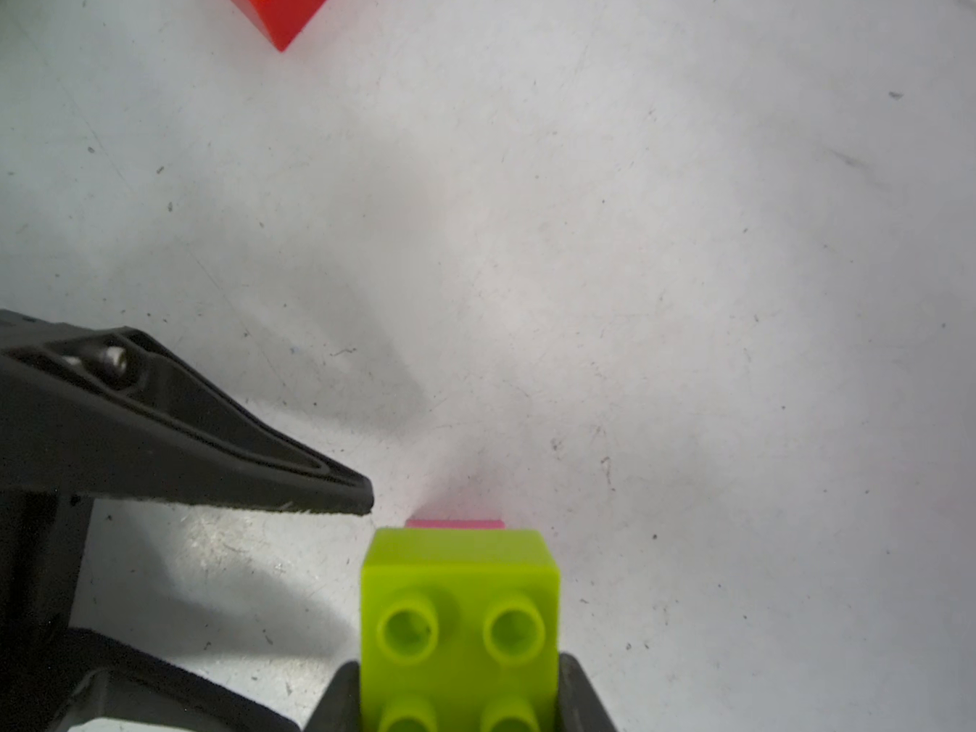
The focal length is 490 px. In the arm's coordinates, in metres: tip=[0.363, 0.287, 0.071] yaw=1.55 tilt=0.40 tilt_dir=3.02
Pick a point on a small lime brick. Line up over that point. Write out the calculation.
Small lime brick: pixel (462, 592)
Spot straight below the gripper: (458, 688)
Error right in the picture ≈ -0.001 m
Error up in the picture ≈ 0.025 m
Picture right, in the arm's axes = (cos(yaw), sin(yaw)) = (cos(1.55), sin(1.55)) = (0.021, 1.000)
Picture up, in the arm's axes = (-sin(yaw), cos(yaw)) = (-1.000, 0.021)
Move = error right × picture right + error up × picture up = -0.001 × (0.021, 1.000) + 0.025 × (-1.000, 0.021) = (-0.025, 0.000) m
Target = tip + move = (0.363, 0.287) + (-0.025, 0.000) = (0.338, 0.287) m
Distance to move = √((-0.025)² + 0.000²) = 0.025 m
Lined up before the move (within 0.02 m)? 0.025 ≥ 0.02, so no
